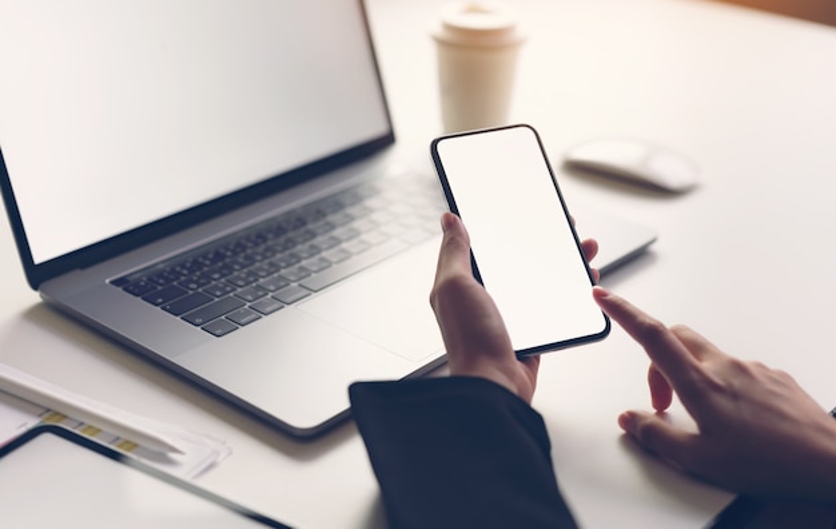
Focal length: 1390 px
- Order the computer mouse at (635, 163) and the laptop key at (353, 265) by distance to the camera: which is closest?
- Closer: the laptop key
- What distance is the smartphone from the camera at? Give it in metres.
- Depth: 0.861 m.
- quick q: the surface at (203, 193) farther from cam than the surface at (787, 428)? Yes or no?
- Yes
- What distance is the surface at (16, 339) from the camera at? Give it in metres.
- Estimated at 0.897 m.
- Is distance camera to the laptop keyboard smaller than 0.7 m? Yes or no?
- No
